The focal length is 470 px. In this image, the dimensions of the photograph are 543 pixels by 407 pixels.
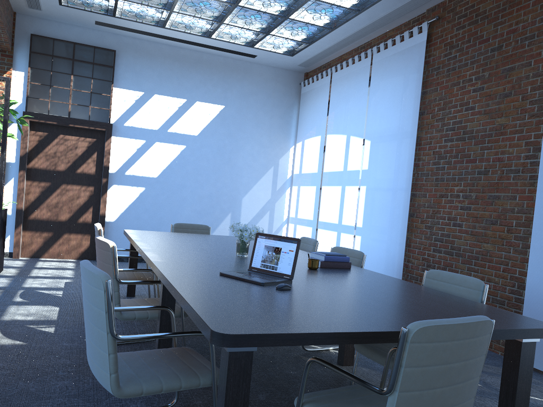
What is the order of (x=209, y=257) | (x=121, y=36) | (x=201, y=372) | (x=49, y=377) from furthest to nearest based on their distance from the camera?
(x=121, y=36), (x=209, y=257), (x=49, y=377), (x=201, y=372)

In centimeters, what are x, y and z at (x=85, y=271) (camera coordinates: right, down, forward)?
(-88, 23, 223)

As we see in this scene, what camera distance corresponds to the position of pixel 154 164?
860cm

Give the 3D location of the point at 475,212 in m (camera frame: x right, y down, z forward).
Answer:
(2.22, -0.10, 5.12)

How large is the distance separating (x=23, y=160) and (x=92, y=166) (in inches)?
42.6

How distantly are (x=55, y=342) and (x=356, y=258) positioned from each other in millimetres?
2742

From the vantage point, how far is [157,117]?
337 inches

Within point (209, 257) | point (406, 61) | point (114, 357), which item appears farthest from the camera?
point (406, 61)

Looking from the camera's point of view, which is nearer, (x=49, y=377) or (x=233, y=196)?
(x=49, y=377)

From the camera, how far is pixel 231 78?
9.02 m

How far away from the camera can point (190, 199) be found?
8888 mm

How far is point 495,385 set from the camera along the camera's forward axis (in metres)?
3.79

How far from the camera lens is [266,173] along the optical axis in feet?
30.9

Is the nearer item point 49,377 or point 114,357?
point 114,357

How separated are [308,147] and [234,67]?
2102 mm

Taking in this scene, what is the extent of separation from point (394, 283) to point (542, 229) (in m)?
1.89

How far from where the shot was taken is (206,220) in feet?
29.6

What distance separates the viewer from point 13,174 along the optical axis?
778 cm

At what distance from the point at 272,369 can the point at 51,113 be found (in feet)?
20.8

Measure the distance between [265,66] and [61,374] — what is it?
7419 millimetres

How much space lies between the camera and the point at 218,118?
8977mm

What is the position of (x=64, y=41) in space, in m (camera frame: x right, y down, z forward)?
(-3.46, -3.03, 7.85)

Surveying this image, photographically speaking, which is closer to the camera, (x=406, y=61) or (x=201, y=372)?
(x=201, y=372)
